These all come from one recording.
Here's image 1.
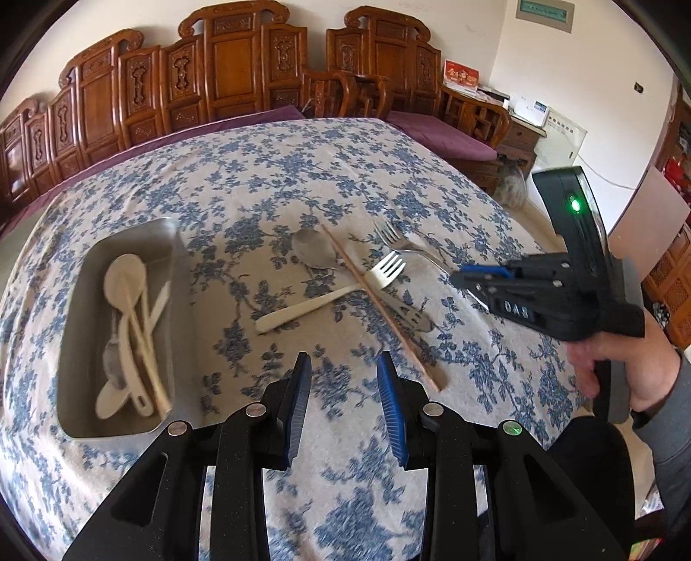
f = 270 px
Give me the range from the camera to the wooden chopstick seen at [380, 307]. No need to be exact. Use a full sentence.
From where the picture was taken, the wooden chopstick seen at [380, 307] is about 0.24 meters away.
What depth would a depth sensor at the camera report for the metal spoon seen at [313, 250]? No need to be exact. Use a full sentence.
The range from the camera to the metal spoon seen at [313, 250] is 0.28 meters.
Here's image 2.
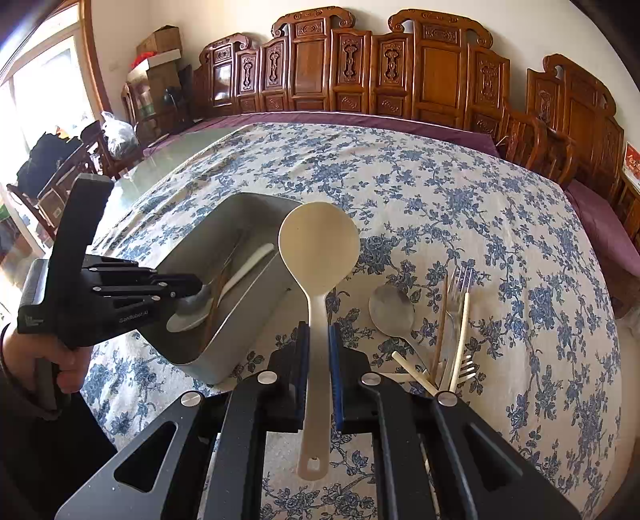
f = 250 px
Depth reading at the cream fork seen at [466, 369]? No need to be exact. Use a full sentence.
The camera sees the cream fork seen at [466, 369] at a depth of 0.17 meters.
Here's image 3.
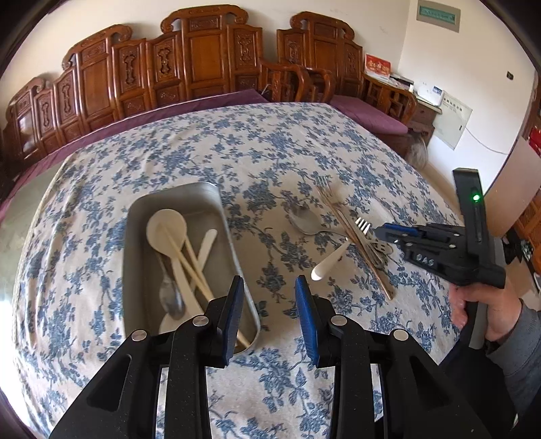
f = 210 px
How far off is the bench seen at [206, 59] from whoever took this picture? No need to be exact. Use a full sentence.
The z-distance from the camera to the bench seen at [206, 59] is 0.87 meters.
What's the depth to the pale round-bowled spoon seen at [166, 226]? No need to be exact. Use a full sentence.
From the viewpoint of this photo, the pale round-bowled spoon seen at [166, 226] is 0.25 meters away.
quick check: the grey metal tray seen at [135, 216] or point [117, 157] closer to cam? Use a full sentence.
Measured from the camera, the closer of the grey metal tray seen at [135, 216] and point [117, 157] is the grey metal tray seen at [135, 216].
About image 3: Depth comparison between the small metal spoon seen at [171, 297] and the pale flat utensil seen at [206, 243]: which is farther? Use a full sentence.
Of the small metal spoon seen at [171, 297] and the pale flat utensil seen at [206, 243], the camera is farther from the pale flat utensil.
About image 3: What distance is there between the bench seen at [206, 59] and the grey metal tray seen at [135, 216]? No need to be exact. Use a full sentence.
The straight-line distance between the bench seen at [206, 59] and the grey metal tray seen at [135, 216] is 1.19 meters.
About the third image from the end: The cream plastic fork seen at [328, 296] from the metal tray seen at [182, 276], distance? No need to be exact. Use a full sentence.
The 3D distance between the cream plastic fork seen at [328, 296] and the metal tray seen at [182, 276] comes to 0.14 meters.
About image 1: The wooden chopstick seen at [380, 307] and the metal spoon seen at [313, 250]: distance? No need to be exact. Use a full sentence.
In the real scene, the wooden chopstick seen at [380, 307] and the metal spoon seen at [313, 250] are separated by 0.10 meters, point to point.
